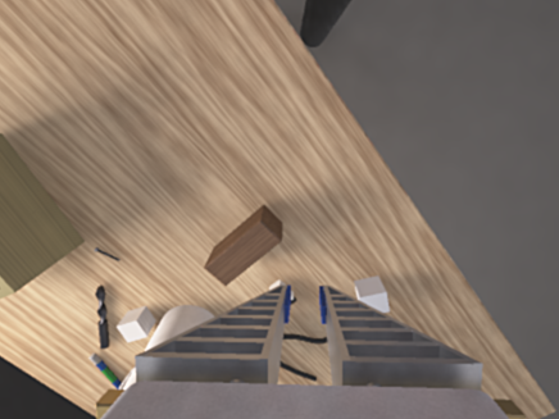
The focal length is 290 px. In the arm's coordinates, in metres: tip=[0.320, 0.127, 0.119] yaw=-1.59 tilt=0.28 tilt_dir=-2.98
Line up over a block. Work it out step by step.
Block: at (245, 245)
Spot straight below the gripper: (297, 200)
Gap right in the image ~ -0.049 m
Gap up in the image ~ -0.027 m
Image right, in the arm's axes = (cos(yaw), sin(yaw)) = (cos(-1.59), sin(-1.59)) = (-0.019, -1.000)
Image up, in the arm's axes = (-sin(yaw), cos(yaw)) = (1.000, -0.019)
Move = gap right * image right + gap up * image up = -0.049 * (-0.019, -1.000) + (-0.027) * (1.000, -0.019) = (-0.026, 0.050) m
Target = tip + move = (0.320, 0.127) + (-0.026, 0.050) = (0.294, 0.177) m
Length of the move = sqrt((-0.026)**2 + 0.050**2) = 0.056 m
Lined up already (within 0.02 m)? 0.056 >= 0.02, so no
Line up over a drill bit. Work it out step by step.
Drill bit: at (103, 319)
Spot straight below the gripper: (297, 200)
Gap right in the image ~ -0.225 m
Gap up in the image ~ -0.138 m
Image right, in the arm's axes = (cos(yaw), sin(yaw)) = (cos(-1.59), sin(-1.59)) = (-0.019, -1.000)
Image up, in the arm's axes = (-sin(yaw), cos(yaw)) = (1.000, -0.019)
Move = gap right * image right + gap up * image up = -0.225 * (-0.019, -1.000) + (-0.138) * (1.000, -0.019) = (-0.134, 0.228) m
Target = tip + move = (0.320, 0.127) + (-0.134, 0.228) = (0.186, 0.355) m
Length of the move = sqrt((-0.134)**2 + 0.228**2) = 0.264 m
Lined up already (within 0.02 m)? 0.264 >= 0.02, so no
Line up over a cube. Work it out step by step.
Cube: at (136, 324)
Spot straight below the gripper: (297, 200)
Gap right in the image ~ -0.178 m
Gap up in the image ~ -0.132 m
Image right, in the arm's axes = (cos(yaw), sin(yaw)) = (cos(-1.59), sin(-1.59)) = (-0.019, -1.000)
Image up, in the arm's axes = (-sin(yaw), cos(yaw)) = (1.000, -0.019)
Move = gap right * image right + gap up * image up = -0.178 * (-0.019, -1.000) + (-0.132) * (1.000, -0.019) = (-0.129, 0.181) m
Target = tip + move = (0.320, 0.127) + (-0.129, 0.181) = (0.191, 0.308) m
Length of the move = sqrt((-0.129)**2 + 0.181**2) = 0.222 m
Lined up already (within 0.02 m)? 0.222 >= 0.02, so no
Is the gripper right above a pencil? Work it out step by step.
Pencil: at (105, 370)
Spot straight below the gripper: (297, 200)
Gap right in the image ~ -0.243 m
Gap up in the image ~ -0.220 m
Image right, in the arm's axes = (cos(yaw), sin(yaw)) = (cos(-1.59), sin(-1.59)) = (-0.019, -1.000)
Image up, in the arm's axes = (-sin(yaw), cos(yaw)) = (1.000, -0.019)
Move = gap right * image right + gap up * image up = -0.243 * (-0.019, -1.000) + (-0.220) * (1.000, -0.019) = (-0.215, 0.247) m
Target = tip + move = (0.320, 0.127) + (-0.215, 0.247) = (0.105, 0.374) m
Length of the move = sqrt((-0.215)**2 + 0.247**2) = 0.327 m
Lined up (within 0.02 m)? 0.327 >= 0.02, so no
